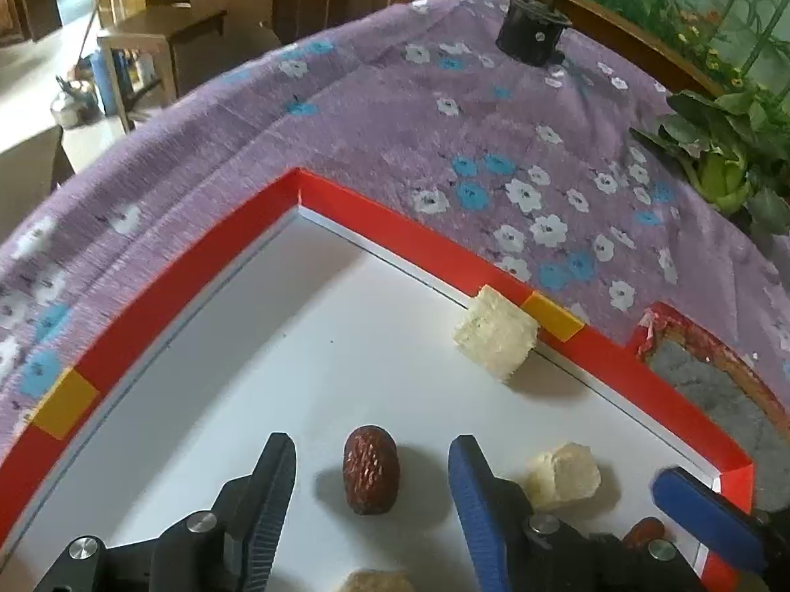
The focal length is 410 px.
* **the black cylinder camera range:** 290 millimetres
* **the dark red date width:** 18 millimetres
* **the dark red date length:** 29 millimetres
